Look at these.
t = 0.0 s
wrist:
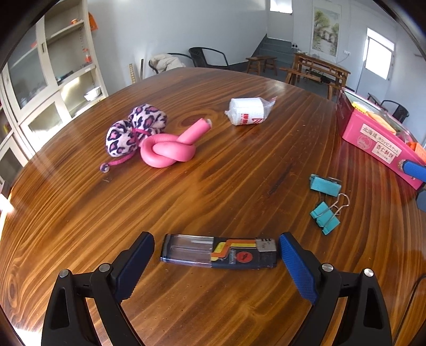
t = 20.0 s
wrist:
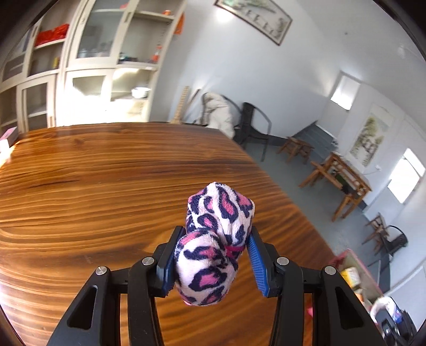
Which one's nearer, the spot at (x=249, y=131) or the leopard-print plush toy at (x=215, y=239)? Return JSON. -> {"result": "leopard-print plush toy at (x=215, y=239)"}
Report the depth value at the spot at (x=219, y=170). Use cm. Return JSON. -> {"result_cm": 42.0}
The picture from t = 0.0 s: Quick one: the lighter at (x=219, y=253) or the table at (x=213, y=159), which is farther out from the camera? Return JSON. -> {"result": "table"}
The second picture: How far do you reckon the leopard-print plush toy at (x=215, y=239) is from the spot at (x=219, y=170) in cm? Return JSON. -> {"result_cm": 34.3}
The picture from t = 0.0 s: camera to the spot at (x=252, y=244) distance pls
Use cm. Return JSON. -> {"result_cm": 10.9}
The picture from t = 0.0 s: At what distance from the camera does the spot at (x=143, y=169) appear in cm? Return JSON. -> {"result_cm": 17.3}
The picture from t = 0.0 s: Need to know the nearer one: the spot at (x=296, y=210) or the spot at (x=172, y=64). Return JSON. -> {"result": "spot at (x=296, y=210)"}
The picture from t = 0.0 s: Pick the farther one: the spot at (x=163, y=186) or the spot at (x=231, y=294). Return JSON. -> {"result": "spot at (x=163, y=186)"}
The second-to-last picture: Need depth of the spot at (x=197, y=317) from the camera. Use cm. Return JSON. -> {"result_cm": 8.6}
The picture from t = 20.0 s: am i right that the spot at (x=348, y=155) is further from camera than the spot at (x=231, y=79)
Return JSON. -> {"result": true}
